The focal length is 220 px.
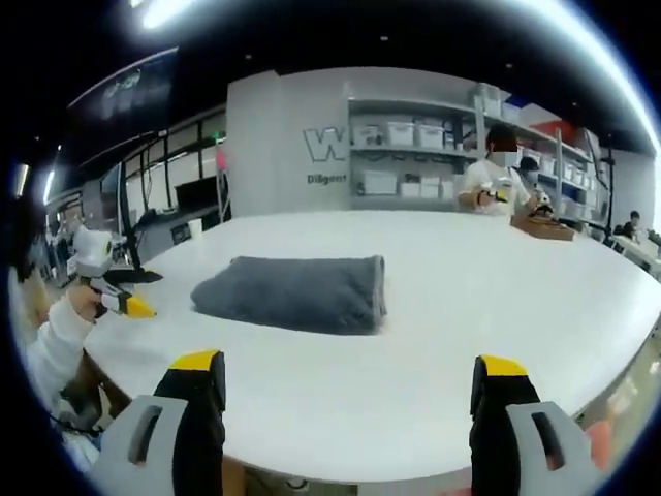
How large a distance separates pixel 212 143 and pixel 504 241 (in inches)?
157.16

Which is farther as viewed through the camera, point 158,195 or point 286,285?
point 158,195

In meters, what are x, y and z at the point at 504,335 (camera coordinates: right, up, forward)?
(0.240, -0.113, 0.240)

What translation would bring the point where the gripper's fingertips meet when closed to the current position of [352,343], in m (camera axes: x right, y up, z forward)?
(0.004, -0.056, 0.141)

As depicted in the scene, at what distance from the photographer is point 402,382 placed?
0.203 metres

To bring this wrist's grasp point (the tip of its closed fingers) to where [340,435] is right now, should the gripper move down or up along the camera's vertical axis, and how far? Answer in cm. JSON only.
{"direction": "down", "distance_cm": 10.4}

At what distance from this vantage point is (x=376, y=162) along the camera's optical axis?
2606mm

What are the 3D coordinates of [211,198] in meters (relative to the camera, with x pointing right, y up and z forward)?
(-1.936, 0.882, 2.756)

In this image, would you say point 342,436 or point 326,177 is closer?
point 342,436

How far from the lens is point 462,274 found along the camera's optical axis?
1.422 ft

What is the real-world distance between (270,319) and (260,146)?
9.285ft

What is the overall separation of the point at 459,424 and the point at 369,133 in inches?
95.03

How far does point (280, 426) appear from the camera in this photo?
0.156 meters

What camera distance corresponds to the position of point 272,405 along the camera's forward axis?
0.586ft

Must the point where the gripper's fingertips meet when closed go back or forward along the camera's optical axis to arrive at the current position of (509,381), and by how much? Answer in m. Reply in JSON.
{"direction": "back", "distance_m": 0.065}

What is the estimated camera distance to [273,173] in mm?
2610

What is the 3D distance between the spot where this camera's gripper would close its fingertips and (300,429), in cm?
11.8

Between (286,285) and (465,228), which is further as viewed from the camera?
(465,228)

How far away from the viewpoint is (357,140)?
208.9cm

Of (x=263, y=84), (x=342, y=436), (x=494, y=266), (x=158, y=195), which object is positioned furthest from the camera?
(x=158, y=195)

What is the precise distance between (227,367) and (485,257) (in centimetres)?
63.3

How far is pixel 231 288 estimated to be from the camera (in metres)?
0.349

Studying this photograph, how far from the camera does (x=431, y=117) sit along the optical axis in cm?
229.7

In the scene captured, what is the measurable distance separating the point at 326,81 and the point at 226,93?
1.673 meters

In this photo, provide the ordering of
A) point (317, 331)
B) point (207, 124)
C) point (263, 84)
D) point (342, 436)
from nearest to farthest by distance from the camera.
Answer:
1. point (342, 436)
2. point (317, 331)
3. point (263, 84)
4. point (207, 124)

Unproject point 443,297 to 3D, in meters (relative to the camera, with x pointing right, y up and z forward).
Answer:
(0.184, -0.070, 0.358)

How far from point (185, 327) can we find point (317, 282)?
0.818ft
